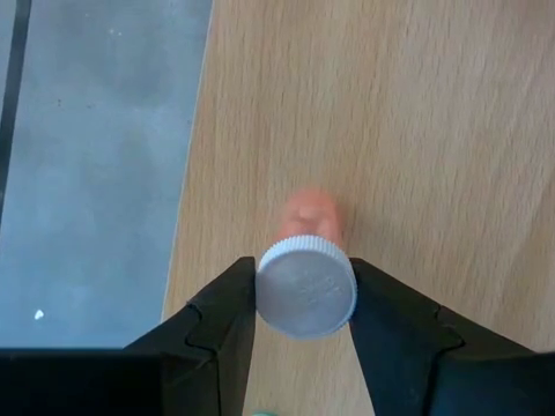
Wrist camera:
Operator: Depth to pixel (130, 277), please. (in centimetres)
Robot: 109.2
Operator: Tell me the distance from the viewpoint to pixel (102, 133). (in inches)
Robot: 43.1
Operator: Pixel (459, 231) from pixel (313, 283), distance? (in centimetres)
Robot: 7.6
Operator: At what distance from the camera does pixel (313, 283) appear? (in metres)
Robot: 0.091
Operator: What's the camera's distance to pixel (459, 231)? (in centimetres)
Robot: 13.8
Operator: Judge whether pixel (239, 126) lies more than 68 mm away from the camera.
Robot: Yes.
